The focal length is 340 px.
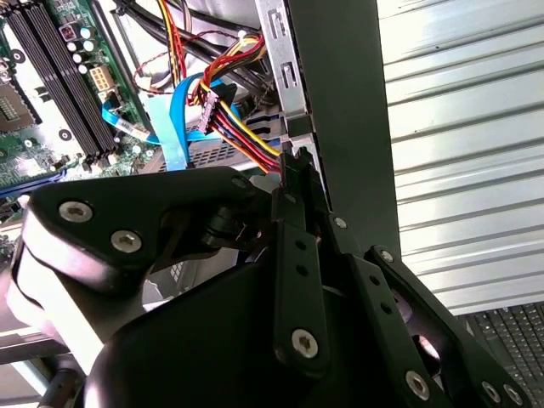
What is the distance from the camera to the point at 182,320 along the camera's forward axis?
0.216 feet

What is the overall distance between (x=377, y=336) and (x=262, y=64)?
0.21 m

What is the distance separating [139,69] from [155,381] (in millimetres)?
311

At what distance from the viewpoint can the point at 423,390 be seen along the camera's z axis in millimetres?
66

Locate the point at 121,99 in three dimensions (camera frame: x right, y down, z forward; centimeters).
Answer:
(-13.8, -9.5, 30.8)

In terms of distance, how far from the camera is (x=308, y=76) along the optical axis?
152 millimetres

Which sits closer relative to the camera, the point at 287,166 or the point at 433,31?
the point at 287,166

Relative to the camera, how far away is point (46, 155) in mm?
343

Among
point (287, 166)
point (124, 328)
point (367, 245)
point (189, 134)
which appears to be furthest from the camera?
point (189, 134)

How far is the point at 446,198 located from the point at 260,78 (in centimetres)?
26.8

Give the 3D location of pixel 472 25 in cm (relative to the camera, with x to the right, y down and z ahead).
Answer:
(17.9, -15.7, 29.6)

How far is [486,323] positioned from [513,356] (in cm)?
11.9

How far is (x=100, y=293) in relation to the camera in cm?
7.1

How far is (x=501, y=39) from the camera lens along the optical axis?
0.30 metres

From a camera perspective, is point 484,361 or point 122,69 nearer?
point 484,361

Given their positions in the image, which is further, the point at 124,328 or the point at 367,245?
the point at 367,245

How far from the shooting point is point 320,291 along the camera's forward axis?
8.1 cm

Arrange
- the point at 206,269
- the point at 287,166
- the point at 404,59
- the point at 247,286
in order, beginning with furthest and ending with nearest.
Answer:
the point at 404,59 → the point at 206,269 → the point at 287,166 → the point at 247,286

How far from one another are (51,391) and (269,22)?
617 millimetres

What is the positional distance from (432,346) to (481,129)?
0.33 meters

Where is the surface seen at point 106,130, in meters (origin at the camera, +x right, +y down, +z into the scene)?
(-0.157, -0.069, 0.320)

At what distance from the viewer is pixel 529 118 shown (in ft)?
1.11

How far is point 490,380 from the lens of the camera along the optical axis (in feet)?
0.27
